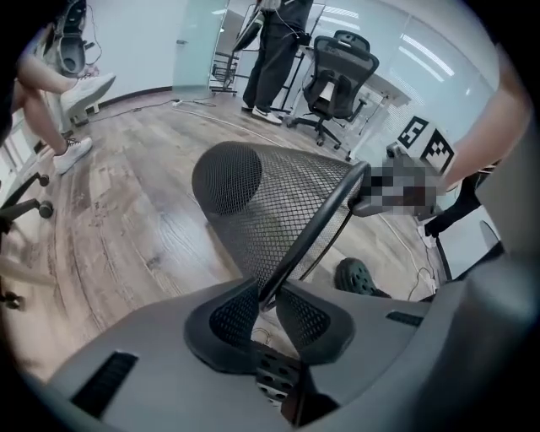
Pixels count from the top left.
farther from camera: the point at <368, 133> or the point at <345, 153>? the point at <345, 153>
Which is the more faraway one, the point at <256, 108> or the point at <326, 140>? the point at <326, 140>
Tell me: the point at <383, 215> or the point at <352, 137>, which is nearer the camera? the point at <383, 215>
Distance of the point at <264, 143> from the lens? approximately 72.8 cm
